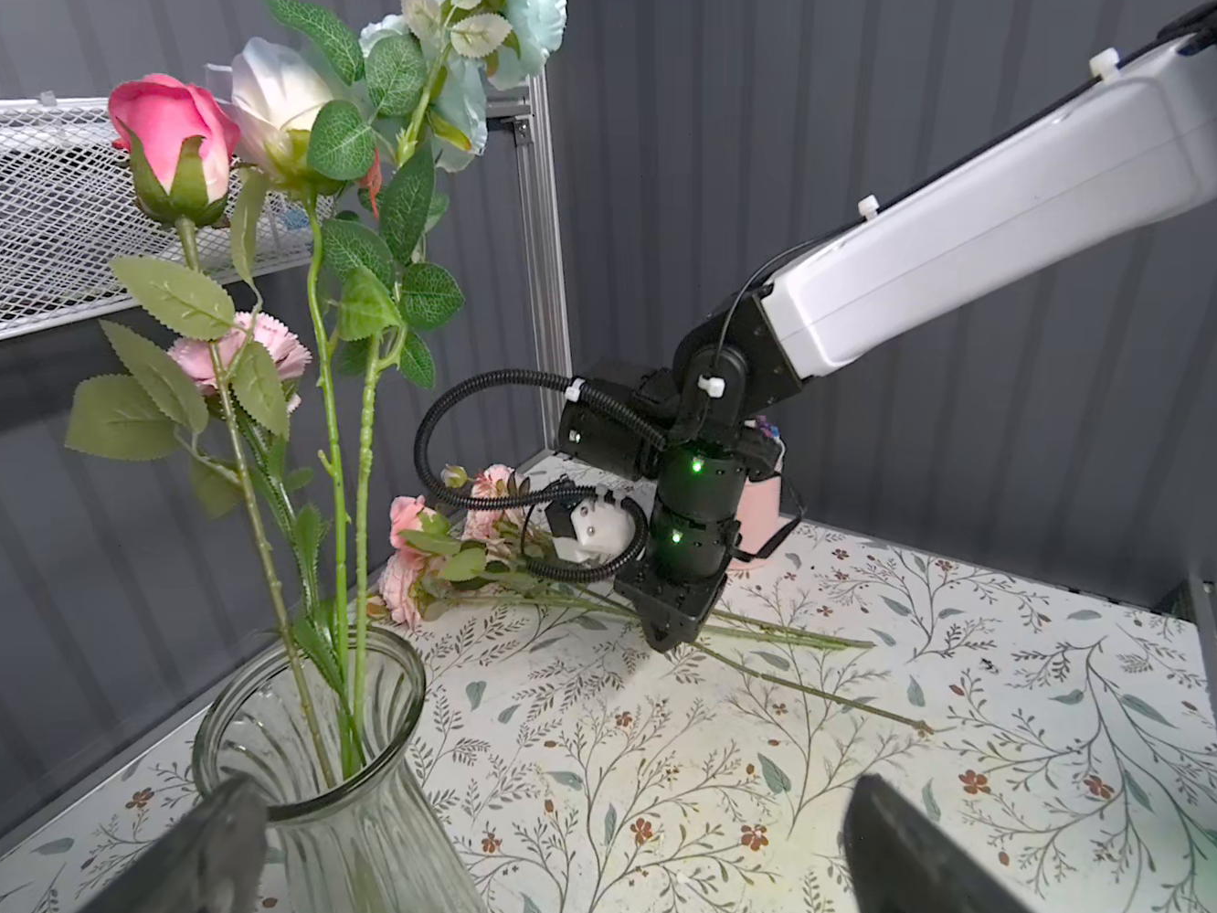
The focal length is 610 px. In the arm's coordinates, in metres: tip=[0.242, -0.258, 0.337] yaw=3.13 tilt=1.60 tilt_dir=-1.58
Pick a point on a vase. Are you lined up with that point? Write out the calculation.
Vase: at (354, 868)
Spot straight below the gripper: below the picture
Error right in the picture ≈ -0.107 m
Error up in the picture ≈ 0.107 m
Picture right, in the arm's axes = (cos(yaw), sin(yaw)) = (cos(3.13), sin(3.13)) = (-1.000, 0.012)
Picture up, in the arm's axes = (-sin(yaw), cos(yaw)) = (-0.012, -1.000)
Move = error right × picture right + error up × picture up = -0.107 × (-1.000, 0.012) + 0.107 × (-0.012, -1.000) = (0.106, -0.108) m
Target = tip + move = (0.242, -0.258) + (0.106, -0.108) = (0.348, -0.366) m
Length of the move = √(0.106² + (-0.108)²) = 0.151 m
Lined up (within 0.02 m)? 0.151 ≥ 0.02, so no
